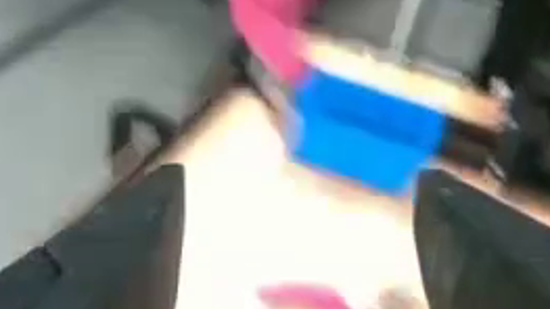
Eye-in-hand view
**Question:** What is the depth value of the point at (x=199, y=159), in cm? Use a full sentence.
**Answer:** In camera coordinates, the point at (x=199, y=159) has a depth of 71.5 centimeters.

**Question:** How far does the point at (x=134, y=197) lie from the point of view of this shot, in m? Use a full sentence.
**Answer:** The range from the camera to the point at (x=134, y=197) is 0.092 meters.

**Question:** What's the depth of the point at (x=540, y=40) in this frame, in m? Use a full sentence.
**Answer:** The point at (x=540, y=40) appears at a camera distance of 1.004 meters.

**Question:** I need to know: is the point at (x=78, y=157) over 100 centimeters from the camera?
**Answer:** yep

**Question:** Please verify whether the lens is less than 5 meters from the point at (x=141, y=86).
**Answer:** yep

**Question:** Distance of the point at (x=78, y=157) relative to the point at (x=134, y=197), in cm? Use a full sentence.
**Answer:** Measured point to point, the point at (x=134, y=197) and the point at (x=78, y=157) are 203.8 centimeters apart.

